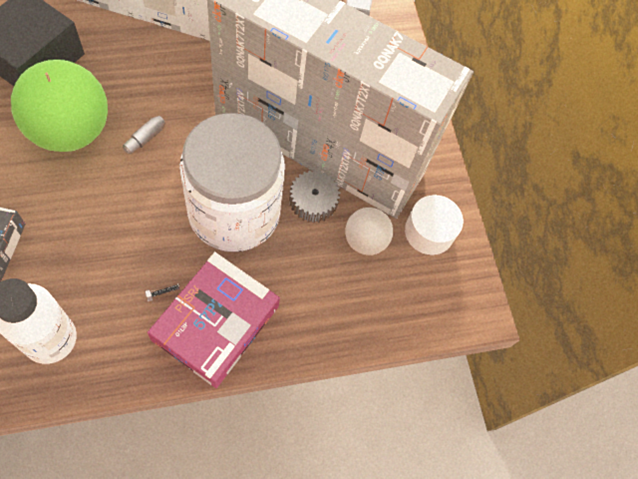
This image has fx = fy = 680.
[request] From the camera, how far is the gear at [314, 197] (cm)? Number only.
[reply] 64.8
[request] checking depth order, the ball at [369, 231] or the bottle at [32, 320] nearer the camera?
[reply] bottle
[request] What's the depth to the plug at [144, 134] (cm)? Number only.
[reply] 66.2
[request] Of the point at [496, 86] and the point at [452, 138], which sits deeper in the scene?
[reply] point at [496, 86]
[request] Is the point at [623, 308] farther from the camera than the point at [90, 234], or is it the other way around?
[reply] point at [623, 308]
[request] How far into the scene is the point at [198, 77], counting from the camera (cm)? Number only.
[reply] 71.2
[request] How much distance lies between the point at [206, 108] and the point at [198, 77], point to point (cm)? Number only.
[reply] 3.9
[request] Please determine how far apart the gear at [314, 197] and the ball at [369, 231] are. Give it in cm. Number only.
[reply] 6.8
